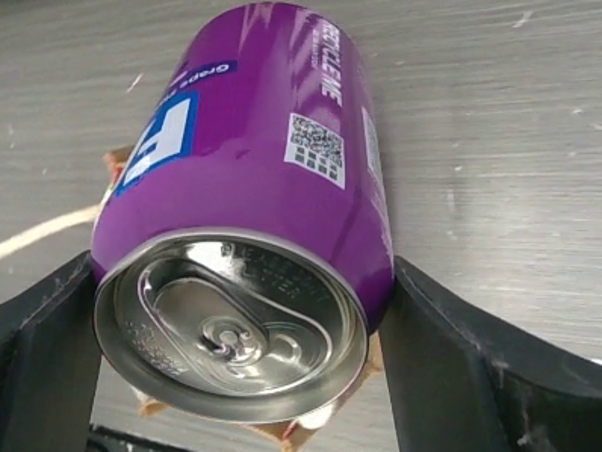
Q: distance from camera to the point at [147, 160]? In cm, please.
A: roughly 11.9 cm
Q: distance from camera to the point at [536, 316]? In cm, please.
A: roughly 44.9 cm
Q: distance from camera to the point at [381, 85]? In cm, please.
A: roughly 46.1 cm
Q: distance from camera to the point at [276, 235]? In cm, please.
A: roughly 10.4 cm
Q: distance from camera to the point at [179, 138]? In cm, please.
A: roughly 11.9 cm
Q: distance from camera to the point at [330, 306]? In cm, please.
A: roughly 11.3 cm
